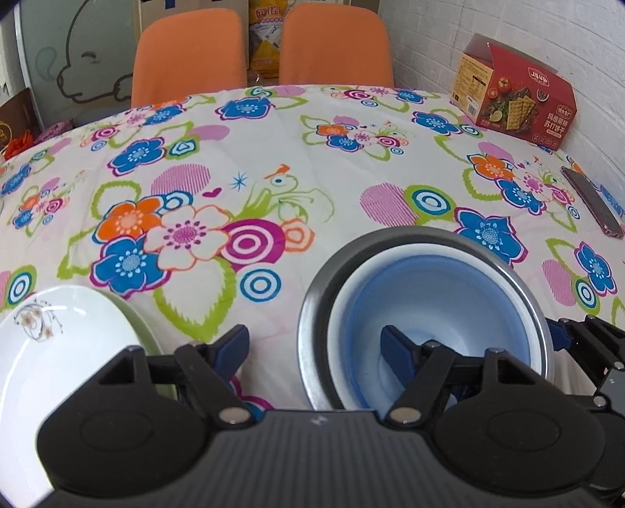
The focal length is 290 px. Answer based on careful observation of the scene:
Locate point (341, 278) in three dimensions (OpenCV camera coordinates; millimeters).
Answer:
(10, 9, 145)

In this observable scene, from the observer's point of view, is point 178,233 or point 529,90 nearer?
point 178,233

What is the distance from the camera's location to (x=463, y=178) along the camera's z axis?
0.976 feet

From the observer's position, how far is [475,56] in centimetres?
38.9

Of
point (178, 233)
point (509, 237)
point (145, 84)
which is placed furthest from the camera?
point (145, 84)

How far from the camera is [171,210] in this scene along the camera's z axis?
228mm

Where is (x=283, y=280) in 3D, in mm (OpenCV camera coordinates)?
(-26, 14, 195)

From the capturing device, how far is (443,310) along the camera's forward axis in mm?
161

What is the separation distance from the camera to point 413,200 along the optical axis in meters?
0.261

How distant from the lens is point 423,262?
0.152 meters

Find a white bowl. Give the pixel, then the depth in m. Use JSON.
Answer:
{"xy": [347, 312], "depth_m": 0.132}

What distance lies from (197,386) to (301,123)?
13.35 inches

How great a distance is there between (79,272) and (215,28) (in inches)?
31.42

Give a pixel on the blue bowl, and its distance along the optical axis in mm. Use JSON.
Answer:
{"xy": [429, 308], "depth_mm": 162}

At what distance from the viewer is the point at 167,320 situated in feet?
0.546

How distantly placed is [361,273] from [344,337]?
1.37 inches

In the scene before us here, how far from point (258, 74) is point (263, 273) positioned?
1.071 meters

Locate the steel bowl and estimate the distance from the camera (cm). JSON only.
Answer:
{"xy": [312, 312], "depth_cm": 13.2}

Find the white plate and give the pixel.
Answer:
[58, 351]

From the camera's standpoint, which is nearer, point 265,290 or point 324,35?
point 265,290

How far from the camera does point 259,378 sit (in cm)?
15.2
